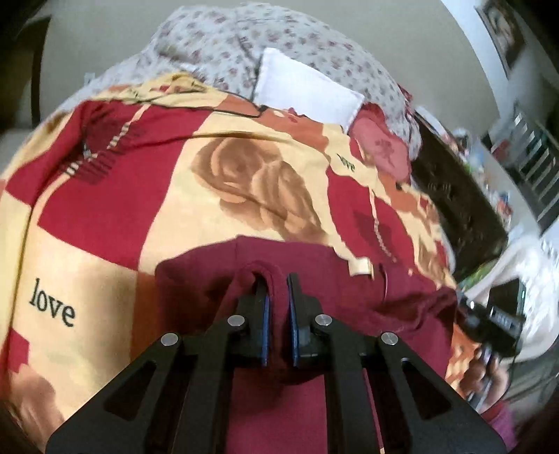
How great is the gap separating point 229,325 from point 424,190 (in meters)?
1.398

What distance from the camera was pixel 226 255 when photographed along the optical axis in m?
0.160

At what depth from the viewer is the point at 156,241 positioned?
0.161 m

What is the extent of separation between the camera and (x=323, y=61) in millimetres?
602

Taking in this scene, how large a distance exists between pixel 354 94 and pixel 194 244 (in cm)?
81.7

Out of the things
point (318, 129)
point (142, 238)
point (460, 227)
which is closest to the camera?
point (142, 238)

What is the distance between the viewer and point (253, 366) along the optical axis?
0.209ft

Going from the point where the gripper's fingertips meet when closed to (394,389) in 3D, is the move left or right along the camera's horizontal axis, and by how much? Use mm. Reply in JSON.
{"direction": "right", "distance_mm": 35}

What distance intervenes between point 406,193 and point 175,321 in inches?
28.86

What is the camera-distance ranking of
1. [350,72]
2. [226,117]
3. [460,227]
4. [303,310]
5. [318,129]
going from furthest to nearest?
[460,227], [350,72], [318,129], [226,117], [303,310]

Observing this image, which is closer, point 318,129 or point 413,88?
point 318,129

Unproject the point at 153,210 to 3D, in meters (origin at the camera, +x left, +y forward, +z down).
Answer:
(0.115, 0.179, -0.017)

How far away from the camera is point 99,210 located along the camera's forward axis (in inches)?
5.79

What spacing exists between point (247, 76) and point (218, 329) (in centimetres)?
73.5

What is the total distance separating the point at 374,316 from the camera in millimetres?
192

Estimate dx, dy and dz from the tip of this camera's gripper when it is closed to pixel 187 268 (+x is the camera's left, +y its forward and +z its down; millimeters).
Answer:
(63, 13, -7)

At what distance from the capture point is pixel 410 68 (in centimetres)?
83.3

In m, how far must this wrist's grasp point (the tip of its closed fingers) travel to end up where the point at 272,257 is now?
0.047

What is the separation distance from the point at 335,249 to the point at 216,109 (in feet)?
0.926

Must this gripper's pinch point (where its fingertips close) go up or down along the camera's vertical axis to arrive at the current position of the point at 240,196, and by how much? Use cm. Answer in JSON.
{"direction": "up", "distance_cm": 7.2}

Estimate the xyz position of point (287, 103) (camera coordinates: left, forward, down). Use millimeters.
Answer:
(-34, 592, -394)

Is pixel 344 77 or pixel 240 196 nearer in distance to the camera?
pixel 240 196

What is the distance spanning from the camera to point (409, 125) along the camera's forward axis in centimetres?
87.3

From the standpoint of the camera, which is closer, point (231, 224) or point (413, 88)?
point (231, 224)

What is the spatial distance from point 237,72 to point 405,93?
2.963 ft

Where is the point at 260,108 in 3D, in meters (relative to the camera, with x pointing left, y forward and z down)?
(0.034, 0.397, -0.252)

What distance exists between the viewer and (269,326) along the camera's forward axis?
0.082 meters
